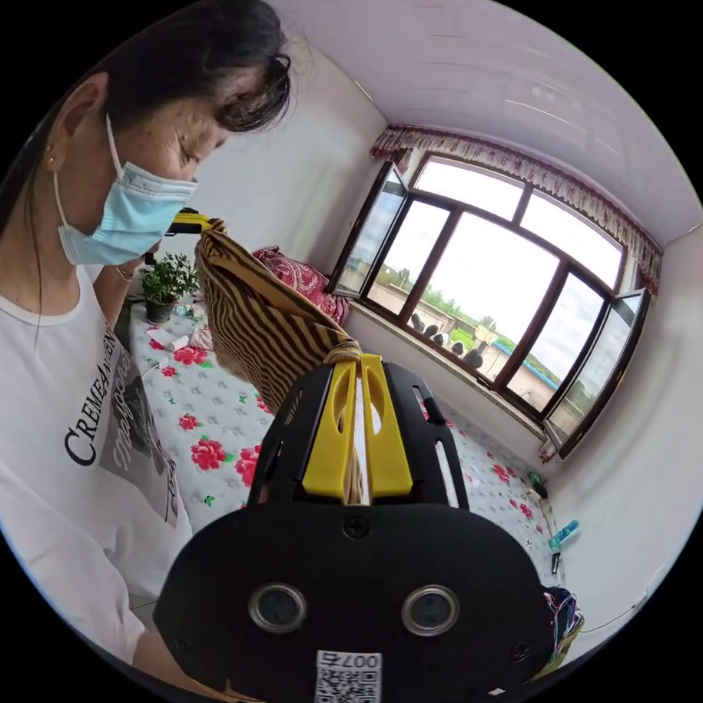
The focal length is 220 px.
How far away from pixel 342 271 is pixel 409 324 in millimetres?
819

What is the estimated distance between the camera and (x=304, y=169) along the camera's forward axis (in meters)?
1.341

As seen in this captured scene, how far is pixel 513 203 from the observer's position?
1.336m

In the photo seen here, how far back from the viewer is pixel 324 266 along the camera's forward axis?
2137mm

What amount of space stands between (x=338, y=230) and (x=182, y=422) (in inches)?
81.77

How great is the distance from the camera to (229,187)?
3.489 feet

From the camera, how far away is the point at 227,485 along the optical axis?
0.480 meters

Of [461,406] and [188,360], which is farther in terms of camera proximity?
[461,406]

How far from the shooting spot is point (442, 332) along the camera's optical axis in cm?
187.0

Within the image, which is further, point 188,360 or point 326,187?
point 326,187

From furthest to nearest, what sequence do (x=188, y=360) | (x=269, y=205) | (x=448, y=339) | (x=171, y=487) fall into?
(x=448, y=339) > (x=269, y=205) > (x=188, y=360) > (x=171, y=487)

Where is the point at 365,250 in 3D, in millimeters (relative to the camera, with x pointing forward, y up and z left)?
(1877, 929, -129)

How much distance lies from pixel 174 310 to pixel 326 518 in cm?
158.7

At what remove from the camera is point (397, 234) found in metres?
1.987

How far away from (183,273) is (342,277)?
1.277m

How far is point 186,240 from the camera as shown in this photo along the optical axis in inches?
42.15

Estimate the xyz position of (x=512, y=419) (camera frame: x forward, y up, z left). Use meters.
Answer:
(1.350, -0.515, -1.257)

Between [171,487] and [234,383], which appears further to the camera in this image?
[234,383]

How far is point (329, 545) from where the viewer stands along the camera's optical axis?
38 mm

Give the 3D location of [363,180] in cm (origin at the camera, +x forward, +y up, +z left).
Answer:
(179.8, 172.3, -12.2)

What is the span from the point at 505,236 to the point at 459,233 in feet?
1.375

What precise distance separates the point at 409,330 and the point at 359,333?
0.474m

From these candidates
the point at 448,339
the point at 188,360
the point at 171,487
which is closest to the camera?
the point at 171,487
